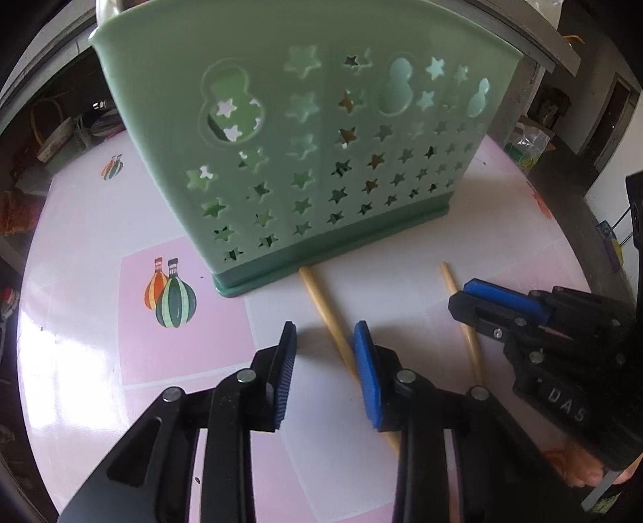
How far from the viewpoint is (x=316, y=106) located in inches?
2.59

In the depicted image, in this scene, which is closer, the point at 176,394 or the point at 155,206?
the point at 176,394

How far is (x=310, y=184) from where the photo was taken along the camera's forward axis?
97mm

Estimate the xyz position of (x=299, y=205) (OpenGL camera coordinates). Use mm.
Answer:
(-10, 29, -105)

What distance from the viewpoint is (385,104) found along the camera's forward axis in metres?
0.07

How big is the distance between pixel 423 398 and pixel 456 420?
16 millimetres

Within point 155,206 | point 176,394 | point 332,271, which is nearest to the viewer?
point 176,394

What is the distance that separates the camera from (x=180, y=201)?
0.240 ft

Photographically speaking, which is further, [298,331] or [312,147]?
[298,331]

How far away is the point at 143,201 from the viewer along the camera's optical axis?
0.17 metres

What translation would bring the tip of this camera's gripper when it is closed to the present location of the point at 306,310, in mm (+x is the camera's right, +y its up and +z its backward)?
(-8, 13, -5)

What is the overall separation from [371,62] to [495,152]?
0.986 feet

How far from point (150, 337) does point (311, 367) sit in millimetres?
99

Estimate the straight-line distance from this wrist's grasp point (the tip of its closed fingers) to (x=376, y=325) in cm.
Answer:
3.1

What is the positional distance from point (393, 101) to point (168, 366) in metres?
0.17

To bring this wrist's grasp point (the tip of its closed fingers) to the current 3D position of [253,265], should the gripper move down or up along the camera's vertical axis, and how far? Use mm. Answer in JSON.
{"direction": "up", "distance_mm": 38}

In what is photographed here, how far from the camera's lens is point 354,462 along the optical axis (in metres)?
0.10

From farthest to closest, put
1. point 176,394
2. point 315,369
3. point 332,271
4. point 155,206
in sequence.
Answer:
point 155,206 > point 332,271 > point 315,369 > point 176,394

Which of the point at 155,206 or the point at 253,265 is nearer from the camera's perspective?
the point at 253,265

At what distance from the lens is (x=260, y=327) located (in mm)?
130

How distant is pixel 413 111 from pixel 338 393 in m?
0.14

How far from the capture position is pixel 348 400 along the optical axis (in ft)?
0.37

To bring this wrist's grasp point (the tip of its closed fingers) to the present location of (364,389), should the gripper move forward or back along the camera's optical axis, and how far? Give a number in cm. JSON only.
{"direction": "back", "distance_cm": 4.3}

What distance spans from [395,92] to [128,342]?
0.19 m

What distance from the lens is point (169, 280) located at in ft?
0.46

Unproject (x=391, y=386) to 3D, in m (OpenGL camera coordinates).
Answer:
(0.024, -0.040, -0.077)

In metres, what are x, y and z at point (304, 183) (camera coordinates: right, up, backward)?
(-0.007, 0.035, -0.095)
